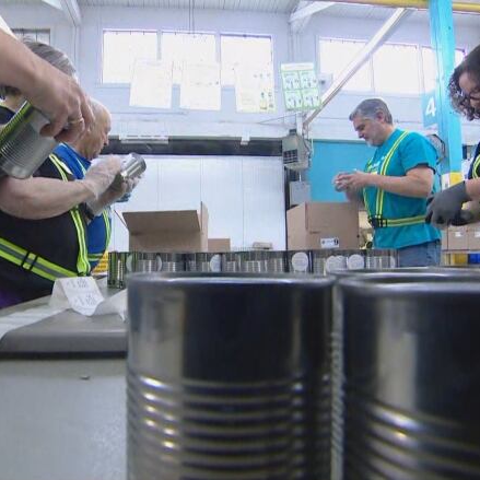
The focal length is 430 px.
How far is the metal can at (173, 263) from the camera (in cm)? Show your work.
Endpoints: (159, 263), (185, 263)
Real span ≈ 6.1 cm
Apparent span = 185 - 159 = 26 px
Depth = focal length * real span / apparent span = 430 * 6.1 / 26 = 100.9 cm
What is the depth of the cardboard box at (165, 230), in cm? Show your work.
Endpoints: (128, 235), (207, 226)
Real span ≈ 30.4 cm
Apparent span = sqrt((207 - 128)^2 + (235 - 226)^2) = 80 px
Depth = focal length * real span / apparent span = 430 * 30.4 / 80 = 163.4 cm
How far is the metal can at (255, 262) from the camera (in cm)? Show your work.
Endpoints: (240, 262), (266, 262)
Real span ≈ 5.8 cm
Apparent span = 266 - 240 = 26 px
Depth = focal length * real span / apparent span = 430 * 5.8 / 26 = 95.9 cm
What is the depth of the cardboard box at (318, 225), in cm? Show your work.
Endpoints: (285, 226), (358, 224)
Real span ≈ 36.7 cm
Apparent span = sqrt((358 - 285)^2 + (226 - 224)^2) = 73 px
Depth = focal length * real span / apparent span = 430 * 36.7 / 73 = 216.2 cm
